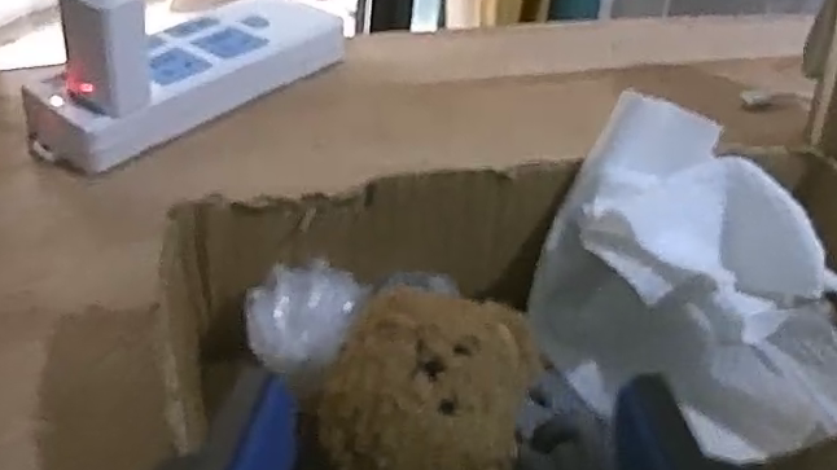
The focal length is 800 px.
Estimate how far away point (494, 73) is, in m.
0.491
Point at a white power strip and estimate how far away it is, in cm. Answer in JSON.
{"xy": [209, 62], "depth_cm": 40.6}
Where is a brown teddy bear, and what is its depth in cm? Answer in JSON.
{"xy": [425, 385], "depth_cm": 19.4}
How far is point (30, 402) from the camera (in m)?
0.244
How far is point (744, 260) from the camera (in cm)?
26.9
